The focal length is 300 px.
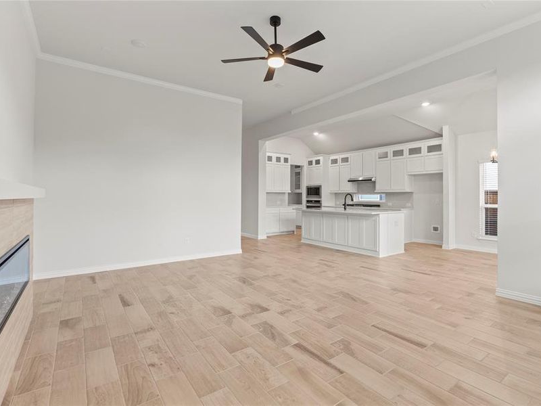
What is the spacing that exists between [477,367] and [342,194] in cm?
779

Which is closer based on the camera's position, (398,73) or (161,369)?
(161,369)

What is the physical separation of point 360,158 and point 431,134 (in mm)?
2032

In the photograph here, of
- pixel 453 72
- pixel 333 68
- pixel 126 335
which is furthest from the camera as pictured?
pixel 333 68

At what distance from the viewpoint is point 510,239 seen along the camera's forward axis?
3273mm

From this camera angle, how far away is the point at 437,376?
1.86 metres

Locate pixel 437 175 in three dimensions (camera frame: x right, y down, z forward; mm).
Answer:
(4153, -677, 7185)

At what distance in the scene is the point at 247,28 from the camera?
111 inches

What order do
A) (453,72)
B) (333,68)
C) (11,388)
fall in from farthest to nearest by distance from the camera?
(333,68)
(453,72)
(11,388)

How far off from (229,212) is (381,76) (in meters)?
3.61

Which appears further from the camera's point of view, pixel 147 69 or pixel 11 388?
pixel 147 69

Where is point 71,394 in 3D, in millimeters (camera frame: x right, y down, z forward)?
(-1171, 1131, 1789)

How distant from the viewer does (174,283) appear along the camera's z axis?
399 cm

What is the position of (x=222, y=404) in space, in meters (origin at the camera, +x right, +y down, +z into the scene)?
(-0.26, 1.12, 1.66)

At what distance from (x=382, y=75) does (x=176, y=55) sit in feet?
10.2

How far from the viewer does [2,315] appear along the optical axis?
1785mm

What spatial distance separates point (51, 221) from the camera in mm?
4264

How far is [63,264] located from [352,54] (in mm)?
5031

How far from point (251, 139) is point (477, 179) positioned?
5.64m

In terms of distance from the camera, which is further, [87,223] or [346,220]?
[346,220]

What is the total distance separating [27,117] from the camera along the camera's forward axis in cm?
375

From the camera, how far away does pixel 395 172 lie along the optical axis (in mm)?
7731

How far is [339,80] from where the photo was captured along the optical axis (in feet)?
16.0
